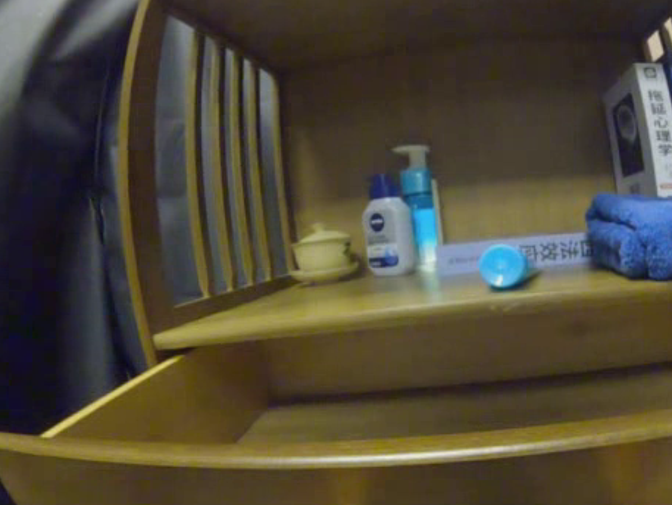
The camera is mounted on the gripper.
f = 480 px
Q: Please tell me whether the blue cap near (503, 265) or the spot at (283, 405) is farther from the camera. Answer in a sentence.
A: Between the blue cap near (503, 265) and the spot at (283, 405), the more distant from the lens is the spot at (283, 405).
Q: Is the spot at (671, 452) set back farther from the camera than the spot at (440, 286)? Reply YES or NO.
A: NO
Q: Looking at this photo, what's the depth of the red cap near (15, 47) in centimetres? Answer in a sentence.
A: I can't spot any red cap.
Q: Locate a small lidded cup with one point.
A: (321, 251)
